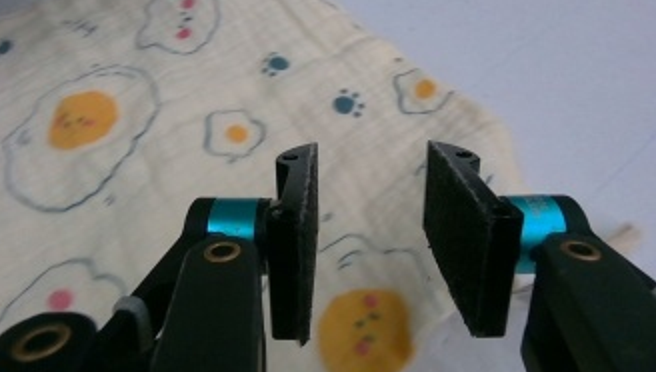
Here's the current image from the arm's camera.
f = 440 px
What's the depth of the point at (403, 93) in this frame?

20.8 cm

Tell me how far into the scene the cloth at (105, 75) sits, measured from the camera.

23.1 cm

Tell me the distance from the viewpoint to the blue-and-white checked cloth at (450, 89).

Not in the image

